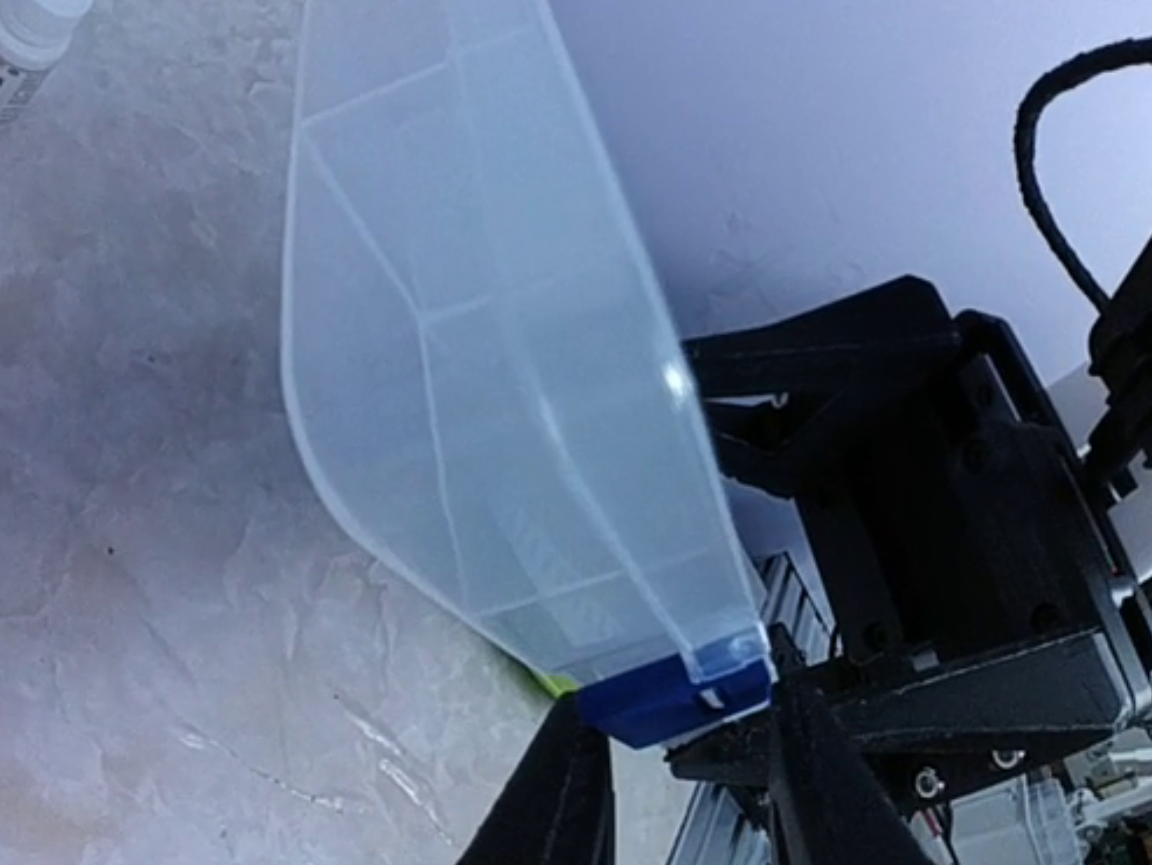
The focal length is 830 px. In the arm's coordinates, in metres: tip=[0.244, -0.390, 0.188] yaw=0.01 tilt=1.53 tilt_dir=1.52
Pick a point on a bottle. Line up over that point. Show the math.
Bottle: at (15, 43)
Spot straight below the gripper: (91, 840)
Error right in the picture ≈ -0.166 m
Error up in the picture ≈ 0.145 m
Picture right, in the arm's axes = (cos(yaw), sin(yaw)) = (cos(0.01), sin(0.01)) = (1.000, 0.010)
Picture up, in the arm's axes = (-sin(yaw), cos(yaw)) = (-0.010, 1.000)
Move = error right * picture right + error up * picture up = -0.166 * (1.000, 0.010) + 0.145 * (-0.010, 1.000) = (-0.167, 0.143) m
Goal = tip + move = (0.244, -0.390) + (-0.167, 0.143) = (0.077, -0.247) m
Distance to move = sqrt((-0.167)^2 + 0.143^2) = 0.220 m
Lined up to begin with (within 0.02 m)? 0.220 >= 0.02, so no
